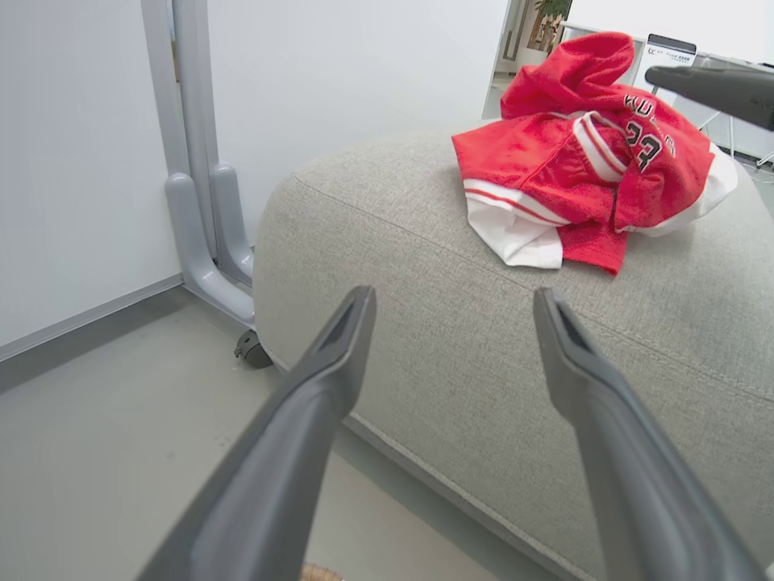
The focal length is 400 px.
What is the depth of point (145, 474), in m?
0.426
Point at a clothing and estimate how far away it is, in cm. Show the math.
Location: (594, 168)
Edge pixels: (489, 244), (661, 101)
Size in the image = √((661 - 489)² + (244 - 101)²) = 224 px
Real size ≈ 16.4 cm
Distance = focal length · real size / size in the image = 400 · 16.4 / 224 = 29.3 cm
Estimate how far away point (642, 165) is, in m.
0.287
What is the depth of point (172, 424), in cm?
48.1
